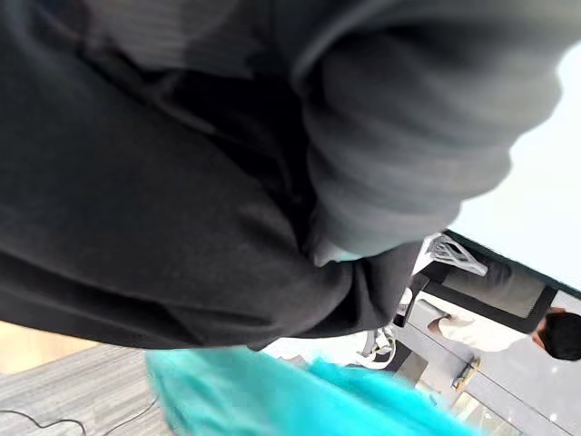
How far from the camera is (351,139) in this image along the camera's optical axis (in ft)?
0.205

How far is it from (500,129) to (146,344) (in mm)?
111

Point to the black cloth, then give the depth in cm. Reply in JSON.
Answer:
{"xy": [182, 227], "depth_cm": 7.3}

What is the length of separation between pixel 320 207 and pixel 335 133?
22mm

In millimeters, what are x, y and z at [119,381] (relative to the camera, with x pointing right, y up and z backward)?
(-641, -557, -987)

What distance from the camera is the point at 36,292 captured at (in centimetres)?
6.8

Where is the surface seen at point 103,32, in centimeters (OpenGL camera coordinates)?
(-4.8, 4.8, -6.8)

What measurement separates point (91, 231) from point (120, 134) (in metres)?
0.025

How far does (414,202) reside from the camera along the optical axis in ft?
0.222

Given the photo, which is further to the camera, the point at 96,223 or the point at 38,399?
the point at 38,399

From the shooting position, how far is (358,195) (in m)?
0.070

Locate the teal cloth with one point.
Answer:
(300, 399)

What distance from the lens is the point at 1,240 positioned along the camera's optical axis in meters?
0.060

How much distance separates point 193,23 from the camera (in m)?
0.067

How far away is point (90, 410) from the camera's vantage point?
3.086ft

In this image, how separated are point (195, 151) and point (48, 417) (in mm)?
1251

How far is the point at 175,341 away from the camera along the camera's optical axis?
3.25 inches

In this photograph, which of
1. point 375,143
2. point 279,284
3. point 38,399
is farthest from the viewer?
point 38,399

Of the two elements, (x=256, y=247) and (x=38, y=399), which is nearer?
(x=256, y=247)
